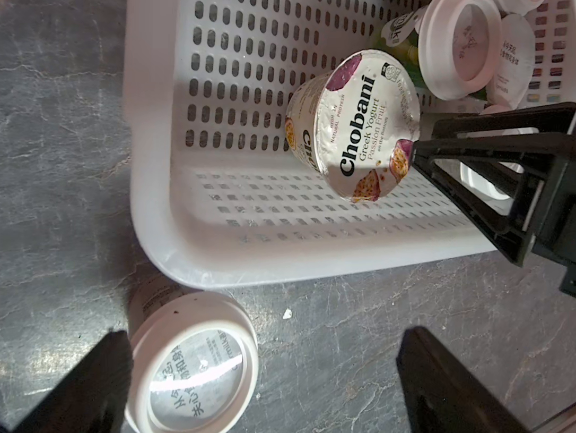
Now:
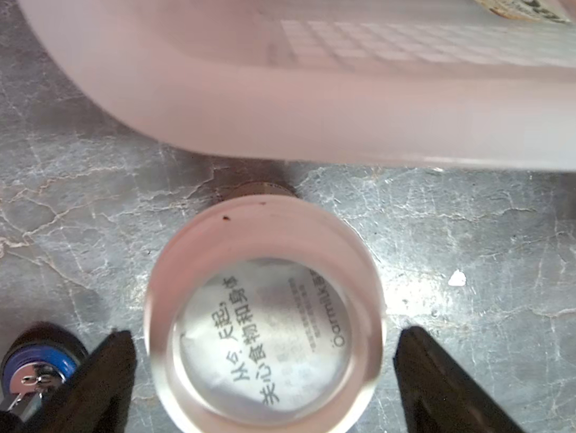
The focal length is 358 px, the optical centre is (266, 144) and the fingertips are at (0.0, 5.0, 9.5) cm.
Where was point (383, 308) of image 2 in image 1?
[254, 344]
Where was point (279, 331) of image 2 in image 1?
[201, 370]
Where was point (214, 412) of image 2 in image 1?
[167, 429]
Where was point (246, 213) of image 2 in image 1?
[187, 307]
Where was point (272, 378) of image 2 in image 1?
[199, 399]
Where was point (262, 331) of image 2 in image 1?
[192, 373]
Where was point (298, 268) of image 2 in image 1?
[212, 331]
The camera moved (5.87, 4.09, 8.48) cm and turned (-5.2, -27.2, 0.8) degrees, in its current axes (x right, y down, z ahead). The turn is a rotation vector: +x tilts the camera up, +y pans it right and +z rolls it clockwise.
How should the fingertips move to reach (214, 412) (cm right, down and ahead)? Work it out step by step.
In image 1: (167, 429)
Lens distortion: small
Without the rotation = (167, 429) rotated by (5.2, 27.2, -0.8) degrees = (345, 376)
Disparity in x = 345 - 214 = 131 px
Pixels from centre = 345 - 266 = 79 px
Depth = (focal length * move right - pixels from centre * move ahead) / disparity = (358 * 5.87 - 79 * 8.48) / 131 = (2101.46 - 669.92) / 131 = 1431.54 / 131 = 10.9 cm
Right of the camera: about -1.6 cm
Down from the camera: about 7.7 cm
Offset = (right, down, depth) - fingertips = (-1.6, 7.7, 10.9) - (0.0, 5.0, 9.5) = (-1.6, 2.7, 1.4) cm
Between the fingers? no
